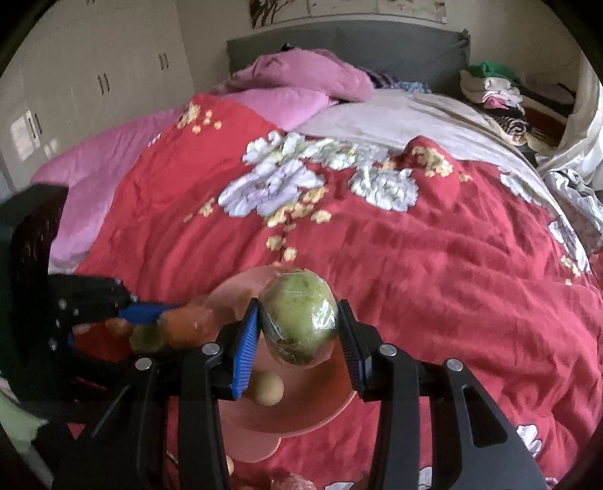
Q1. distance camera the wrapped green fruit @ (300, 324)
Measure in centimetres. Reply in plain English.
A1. From where the picture was taken, the wrapped green fruit @ (300, 324) is about 9.6 centimetres away.

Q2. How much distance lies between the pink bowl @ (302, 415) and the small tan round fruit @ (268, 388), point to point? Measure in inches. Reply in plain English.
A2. The 3D distance between the pink bowl @ (302, 415) and the small tan round fruit @ (268, 388) comes to 1.2 inches.

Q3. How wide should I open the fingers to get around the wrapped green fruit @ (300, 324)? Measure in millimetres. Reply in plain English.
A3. The wrapped green fruit @ (300, 324) is roughly 35 millimetres across.

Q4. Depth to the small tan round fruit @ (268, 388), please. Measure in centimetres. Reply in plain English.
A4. Along the camera's viewing axis, the small tan round fruit @ (268, 388) is 13.7 centimetres out.

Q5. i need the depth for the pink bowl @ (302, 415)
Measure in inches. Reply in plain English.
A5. The pink bowl @ (302, 415) is at a depth of 4.9 inches.

